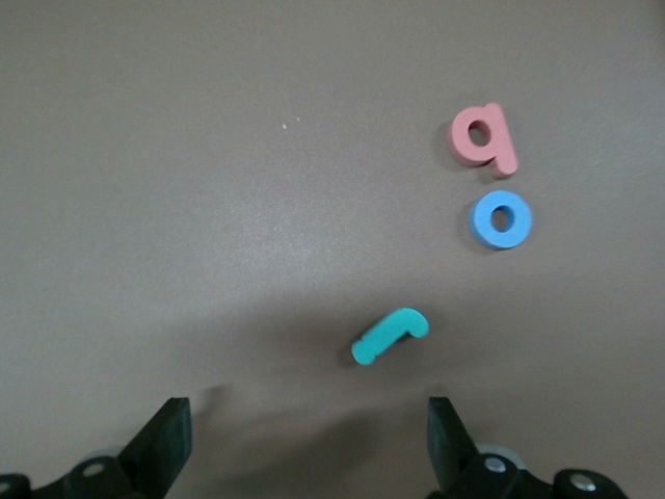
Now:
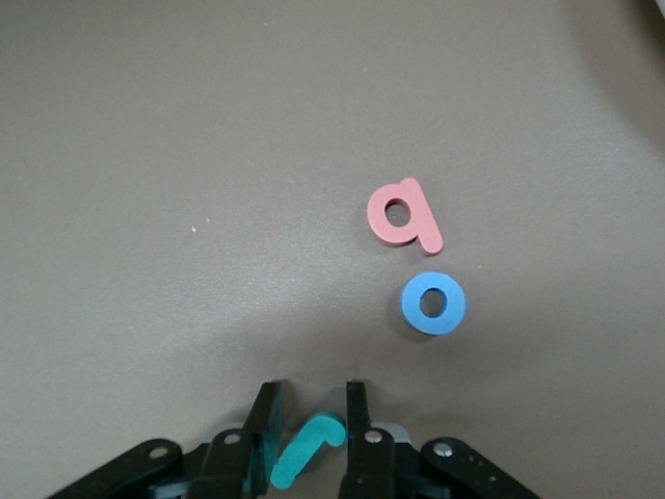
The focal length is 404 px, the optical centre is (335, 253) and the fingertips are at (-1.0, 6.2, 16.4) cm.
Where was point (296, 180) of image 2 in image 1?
[384, 94]
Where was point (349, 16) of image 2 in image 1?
out of view
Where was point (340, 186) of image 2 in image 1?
[425, 105]
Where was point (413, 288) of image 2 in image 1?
[484, 205]
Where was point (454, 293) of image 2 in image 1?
[522, 212]
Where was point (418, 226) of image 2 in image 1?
[497, 148]
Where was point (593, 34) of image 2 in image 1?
out of view
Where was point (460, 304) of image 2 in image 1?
[527, 222]
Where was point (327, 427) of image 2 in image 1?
[409, 319]
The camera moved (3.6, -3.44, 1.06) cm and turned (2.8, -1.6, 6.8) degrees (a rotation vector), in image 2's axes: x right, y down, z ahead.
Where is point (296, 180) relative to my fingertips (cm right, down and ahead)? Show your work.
In image 1: (384, 94)
Lens distortion: small
Without the rotation = (384, 94) rotated by (-2.8, 1.6, -6.8) degrees = (377, 111)
Shift in x = 377 - 296 = 81 px
Pixels from centre = 377 - 335 = 42 px
Depth = (focal length · move right - pixels from centre · move ahead) / shift = (404 · 3.6 - 42 · 1.06) / 81 = (1454.4 - 44.52) / 81 = 1409.88 / 81 = 17.4 cm
Right of the camera = (x - centre x) · depth / focal length = (296 - 335) · 17.4 / 404 = -1.7 cm
Down from the camera = (y - centre y) · depth / focal length = (180 - 253) · 17.4 / 404 = -3.1 cm
Offset = (right, down, depth) - fingertips = (-1.7, -3.1, 17.4) - (-1.0, 6.2, 16.4) = (-0.7, -9.3, 1.0) cm
Between the fingers? no
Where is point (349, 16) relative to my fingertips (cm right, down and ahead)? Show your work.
In image 1: out of view, so can't triangulate
Depth by eye ≈ 18.6 cm
Right of the camera ≈ 0.6 cm
Down from the camera ≈ -11.1 cm
Offset = (right, down, depth) - fingertips = (0.6, -11.1, 18.6) - (-1.0, 6.2, 16.4) = (1.6, -17.3, 2.2) cm
Between the fingers? no
